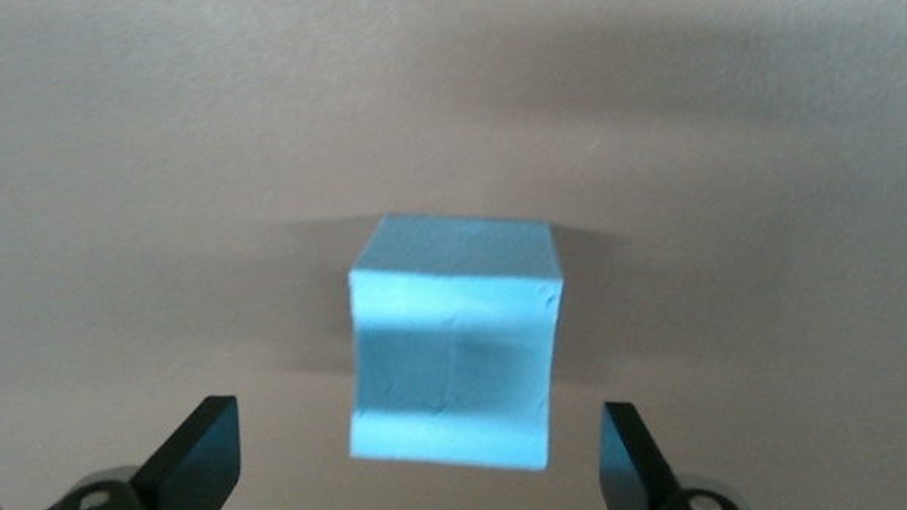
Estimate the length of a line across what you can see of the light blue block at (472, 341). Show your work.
Real span: about 5.6 cm
Edges: (352, 334), (554, 347)
Apparent span = sqrt((554 - 352)^2 + (347 - 334)^2) = 202 px
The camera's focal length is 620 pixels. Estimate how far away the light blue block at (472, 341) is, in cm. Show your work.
Distance from the camera = focal length * real span / apparent span = 620 * 5.6 / 202 = 17.2 cm
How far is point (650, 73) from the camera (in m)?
0.207
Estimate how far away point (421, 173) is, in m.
0.219
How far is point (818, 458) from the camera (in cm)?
24.1
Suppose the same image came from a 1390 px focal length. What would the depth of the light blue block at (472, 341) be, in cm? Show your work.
Distance from the camera = focal length * real span / apparent span = 1390 * 5.6 / 202 = 38.5 cm
